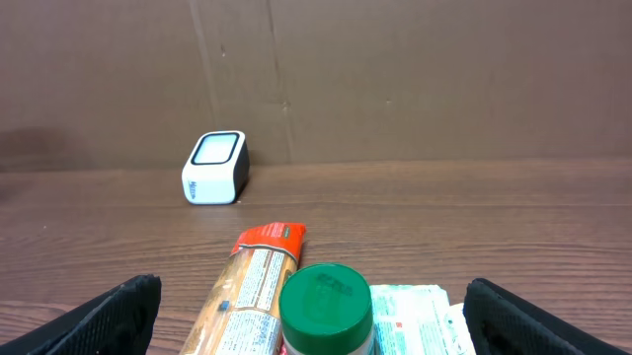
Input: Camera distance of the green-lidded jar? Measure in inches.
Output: 8.4 inches
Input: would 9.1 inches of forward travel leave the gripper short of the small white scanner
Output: yes
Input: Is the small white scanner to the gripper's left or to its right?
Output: left
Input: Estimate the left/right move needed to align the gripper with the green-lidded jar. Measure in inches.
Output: right: 0.3 inches
